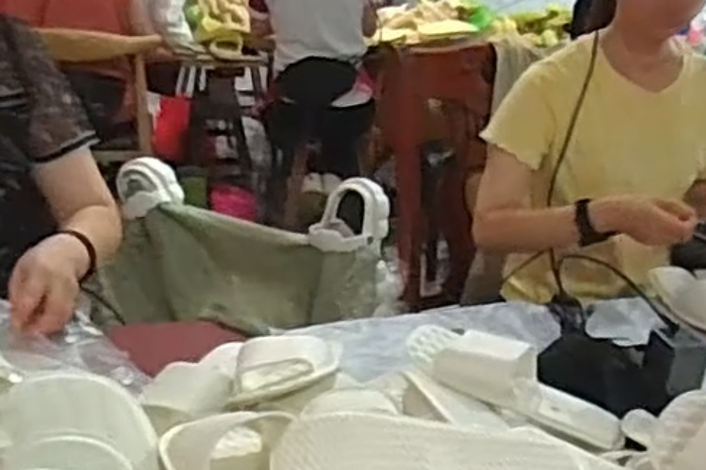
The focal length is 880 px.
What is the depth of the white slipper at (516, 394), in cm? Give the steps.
Opposite edges: (407, 339), (623, 438)
Real size across the view ≈ 23.8 cm
Size in the image = sqrt((623 - 407)^2 + (438 - 339)^2) = 238 px
Depth = focal length * real size / size in the image = 880 * 23.8 / 238 = 88.0 cm
